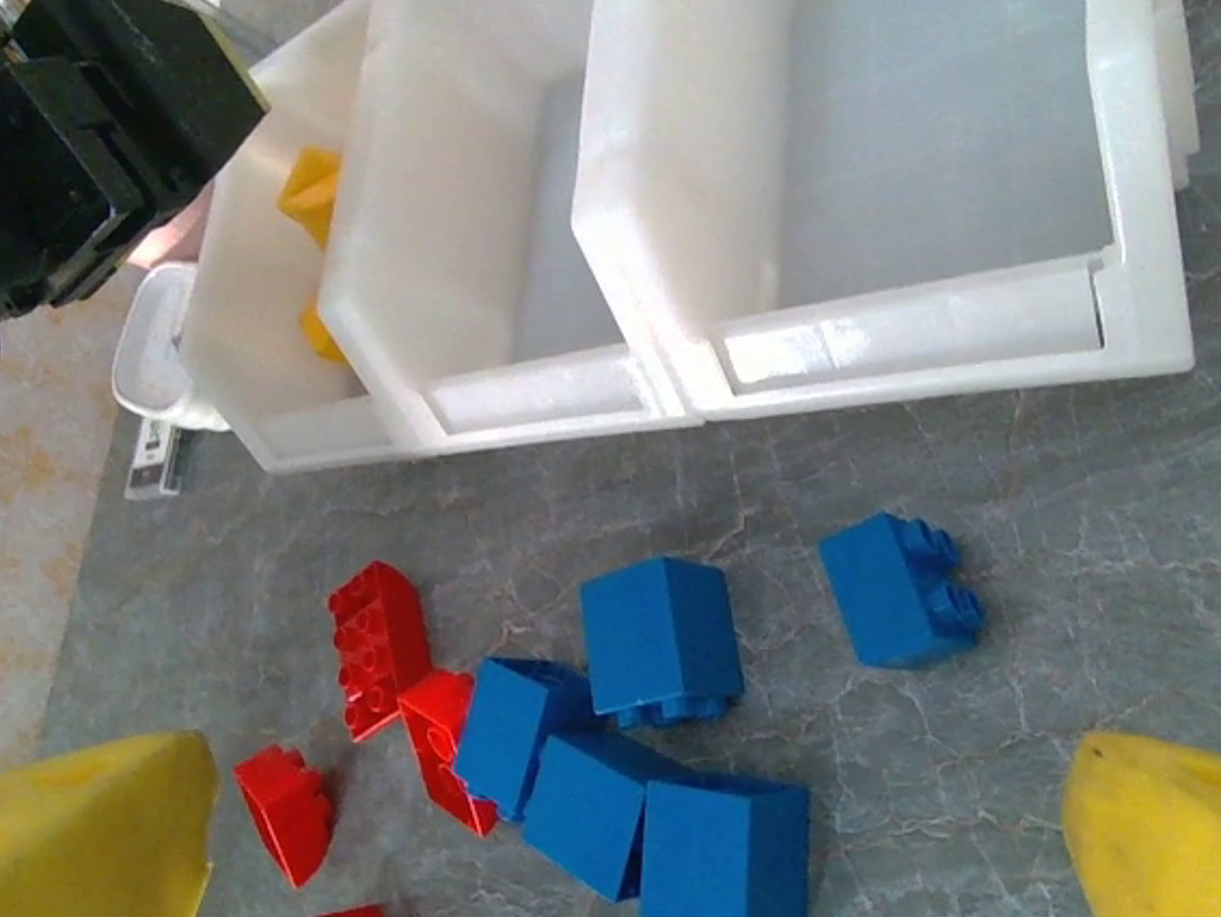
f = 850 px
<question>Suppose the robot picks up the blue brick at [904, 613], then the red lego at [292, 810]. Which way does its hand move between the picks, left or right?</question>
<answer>left</answer>
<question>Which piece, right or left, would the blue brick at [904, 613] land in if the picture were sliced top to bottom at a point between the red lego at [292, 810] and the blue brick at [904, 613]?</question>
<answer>right</answer>
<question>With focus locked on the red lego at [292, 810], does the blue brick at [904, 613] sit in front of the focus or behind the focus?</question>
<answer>in front of the focus</answer>
